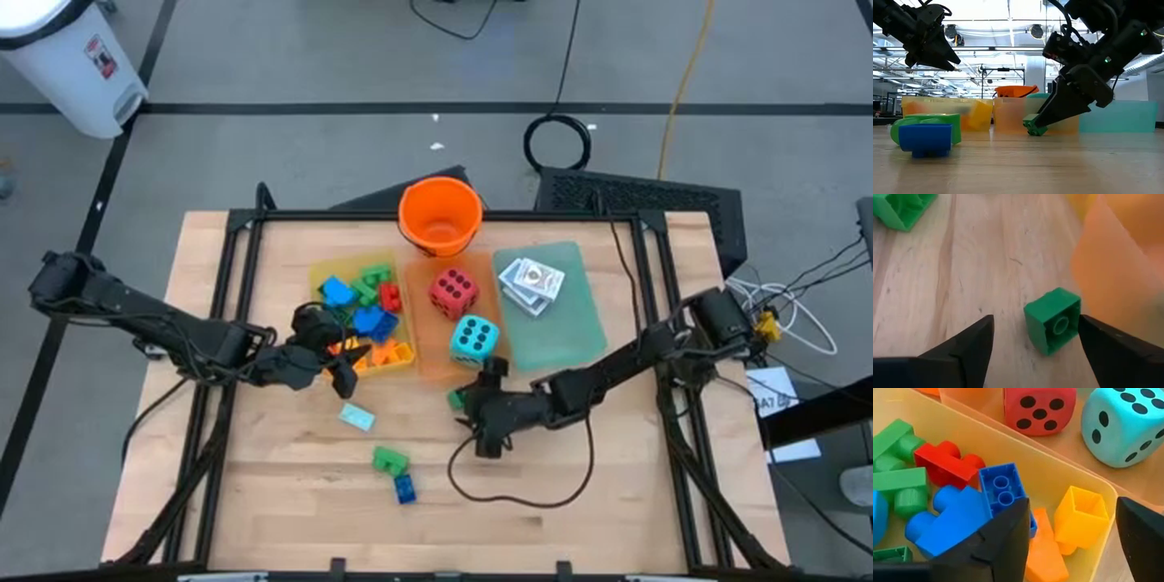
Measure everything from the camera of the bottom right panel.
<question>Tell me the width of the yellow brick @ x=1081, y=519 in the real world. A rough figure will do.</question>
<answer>0.05 m</answer>
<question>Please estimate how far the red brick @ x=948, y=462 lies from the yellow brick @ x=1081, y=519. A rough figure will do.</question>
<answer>0.14 m</answer>
